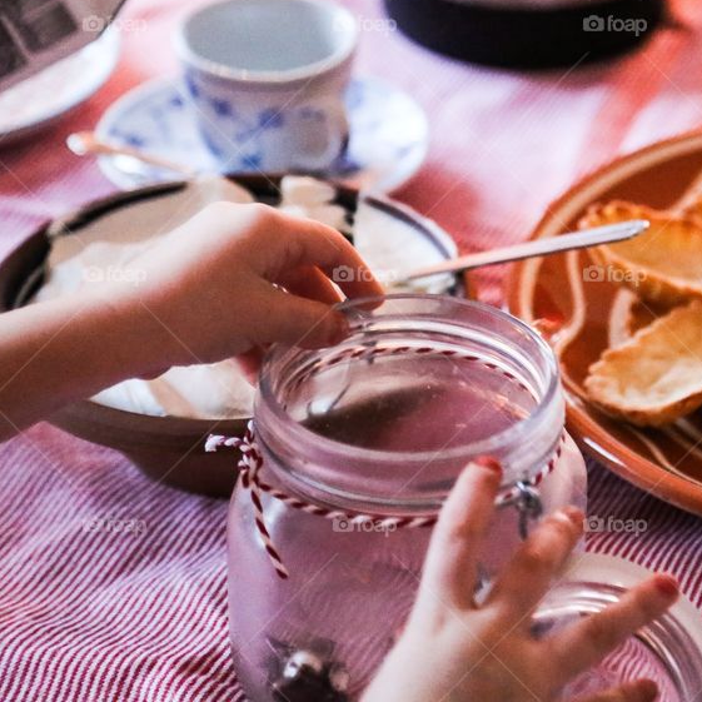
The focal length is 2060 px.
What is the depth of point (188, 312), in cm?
64.1
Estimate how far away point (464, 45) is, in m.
0.978
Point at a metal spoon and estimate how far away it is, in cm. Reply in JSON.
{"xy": [531, 248], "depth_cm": 74.0}
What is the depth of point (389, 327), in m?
0.634
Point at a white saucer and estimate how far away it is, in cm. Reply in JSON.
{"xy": [182, 142], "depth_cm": 89.8}
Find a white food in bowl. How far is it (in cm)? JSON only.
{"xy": [174, 209], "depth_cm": 79.8}
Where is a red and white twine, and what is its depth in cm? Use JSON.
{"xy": [330, 512], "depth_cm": 59.0}
